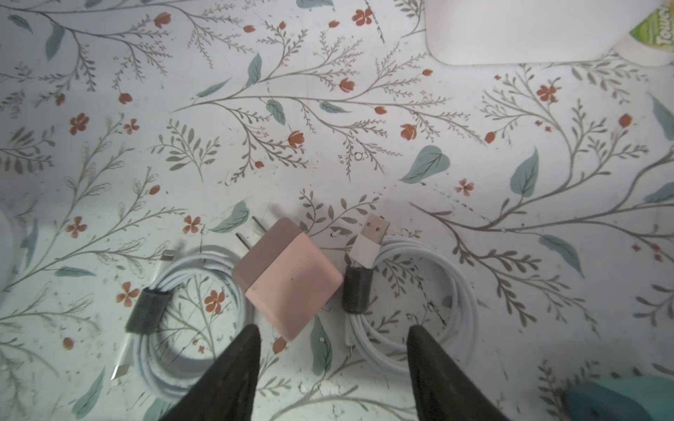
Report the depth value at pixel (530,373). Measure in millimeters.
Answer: 124 mm
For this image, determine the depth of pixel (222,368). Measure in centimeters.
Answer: 7.0 cm
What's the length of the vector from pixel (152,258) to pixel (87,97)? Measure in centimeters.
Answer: 14.4 cm
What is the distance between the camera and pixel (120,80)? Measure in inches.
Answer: 7.5 in
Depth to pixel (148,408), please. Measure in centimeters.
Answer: 13.3 cm
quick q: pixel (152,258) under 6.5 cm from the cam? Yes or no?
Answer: No
